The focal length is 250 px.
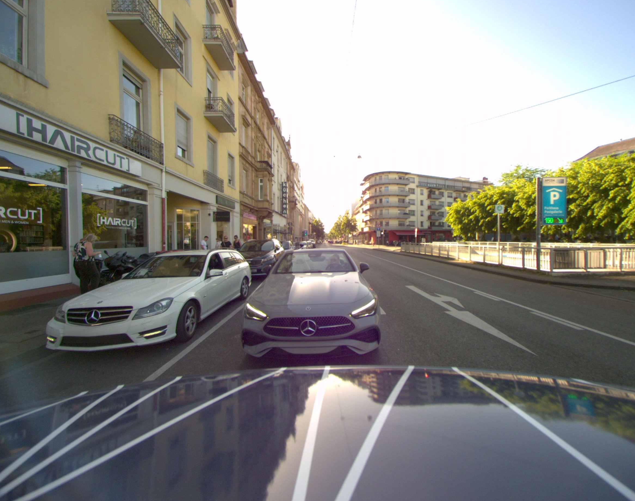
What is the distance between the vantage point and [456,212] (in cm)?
3194

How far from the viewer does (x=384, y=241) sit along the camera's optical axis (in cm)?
5649

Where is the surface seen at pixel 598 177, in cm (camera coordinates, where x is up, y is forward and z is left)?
(533, 1708, -2064)

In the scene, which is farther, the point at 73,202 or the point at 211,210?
the point at 211,210

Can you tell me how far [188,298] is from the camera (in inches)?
169

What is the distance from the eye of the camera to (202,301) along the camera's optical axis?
459 centimetres

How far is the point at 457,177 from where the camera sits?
74.6 metres

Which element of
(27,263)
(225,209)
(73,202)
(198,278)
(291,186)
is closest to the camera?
(198,278)

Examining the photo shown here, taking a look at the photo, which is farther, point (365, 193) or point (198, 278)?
point (365, 193)

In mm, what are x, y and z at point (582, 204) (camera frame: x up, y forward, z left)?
(3567, 18077, -20443)

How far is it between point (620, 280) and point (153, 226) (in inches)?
688

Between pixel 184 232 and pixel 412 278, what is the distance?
13697 millimetres

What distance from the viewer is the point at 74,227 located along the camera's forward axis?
6919 mm

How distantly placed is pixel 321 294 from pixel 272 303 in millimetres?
663

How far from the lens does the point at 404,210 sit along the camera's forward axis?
6154 cm

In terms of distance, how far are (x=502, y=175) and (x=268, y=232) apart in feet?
129

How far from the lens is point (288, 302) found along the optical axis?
3.25 metres

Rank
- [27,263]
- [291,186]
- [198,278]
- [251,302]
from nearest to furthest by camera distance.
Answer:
[251,302] < [198,278] < [27,263] < [291,186]

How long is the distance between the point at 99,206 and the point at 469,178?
88.4 metres

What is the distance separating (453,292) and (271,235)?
2460 centimetres

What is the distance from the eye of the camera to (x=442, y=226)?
211 ft

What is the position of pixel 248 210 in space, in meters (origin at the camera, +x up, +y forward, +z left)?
(3.49, 21.37, 5.81)

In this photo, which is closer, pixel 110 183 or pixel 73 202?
pixel 73 202
